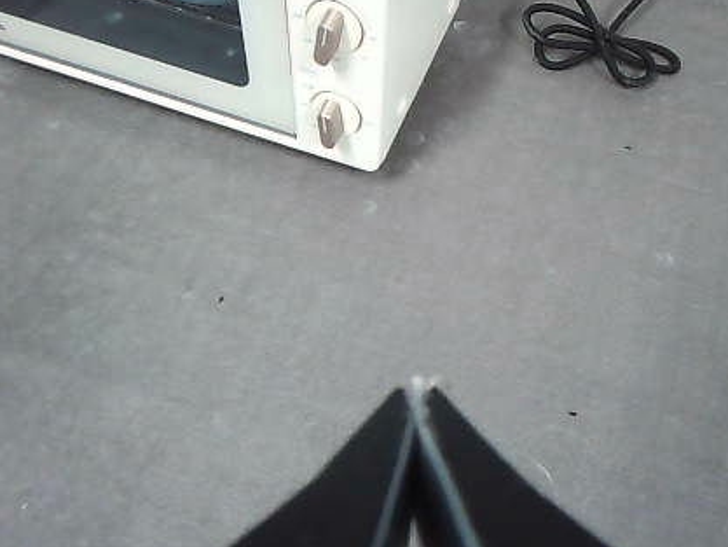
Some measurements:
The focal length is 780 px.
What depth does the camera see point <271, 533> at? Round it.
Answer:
0.08 m
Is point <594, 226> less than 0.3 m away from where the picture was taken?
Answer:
no
